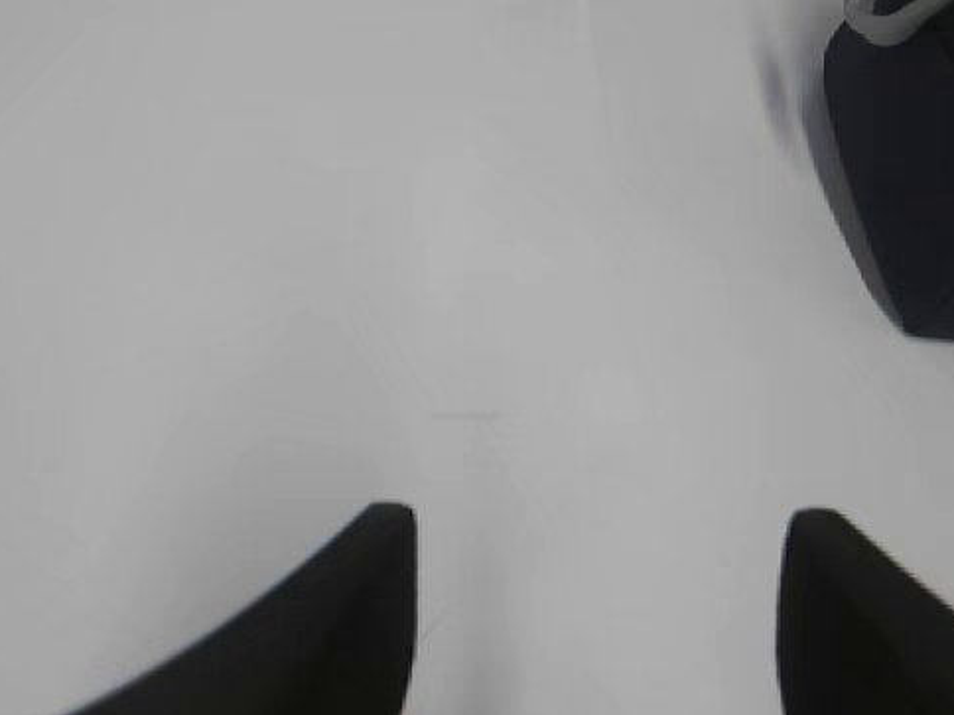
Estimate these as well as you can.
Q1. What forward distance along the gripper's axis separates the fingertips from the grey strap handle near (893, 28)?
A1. Close to 40.6 centimeters.

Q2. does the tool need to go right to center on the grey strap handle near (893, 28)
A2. yes

